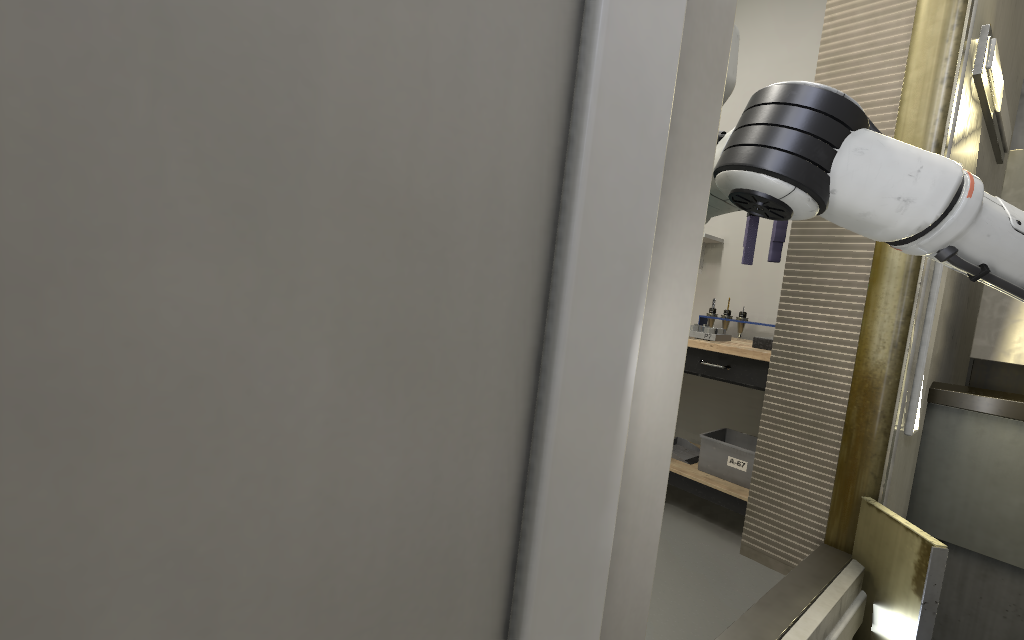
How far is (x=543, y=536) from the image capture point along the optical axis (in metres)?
0.207

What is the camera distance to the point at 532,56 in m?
0.183

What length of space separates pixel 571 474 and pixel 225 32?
193mm

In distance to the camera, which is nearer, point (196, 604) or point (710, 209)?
point (196, 604)

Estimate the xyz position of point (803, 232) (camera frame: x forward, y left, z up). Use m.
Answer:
(0.888, -0.528, 0.159)

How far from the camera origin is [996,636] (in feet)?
2.978

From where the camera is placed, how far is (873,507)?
2.532 feet

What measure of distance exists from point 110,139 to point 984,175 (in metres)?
1.536

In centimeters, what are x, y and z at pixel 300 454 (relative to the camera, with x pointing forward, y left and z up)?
(14.5, 6.3, -4.0)

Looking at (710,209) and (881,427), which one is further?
(881,427)

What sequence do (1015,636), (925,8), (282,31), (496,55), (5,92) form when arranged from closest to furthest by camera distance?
(5,92) < (282,31) < (496,55) < (925,8) < (1015,636)

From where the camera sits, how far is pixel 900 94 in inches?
31.16

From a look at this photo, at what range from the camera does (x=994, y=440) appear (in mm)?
911

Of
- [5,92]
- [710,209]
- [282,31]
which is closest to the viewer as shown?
[5,92]

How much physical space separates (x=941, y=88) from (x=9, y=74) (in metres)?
1.045

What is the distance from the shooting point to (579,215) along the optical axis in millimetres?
196

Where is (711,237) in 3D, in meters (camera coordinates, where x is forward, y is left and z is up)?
(2.771, -1.128, 0.466)

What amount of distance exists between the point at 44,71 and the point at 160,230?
35mm

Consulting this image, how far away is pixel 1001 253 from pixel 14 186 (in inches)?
19.67

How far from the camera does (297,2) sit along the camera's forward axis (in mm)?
128

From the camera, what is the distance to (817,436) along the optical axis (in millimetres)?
861

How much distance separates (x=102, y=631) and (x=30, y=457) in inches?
1.88

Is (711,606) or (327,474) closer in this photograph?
(327,474)
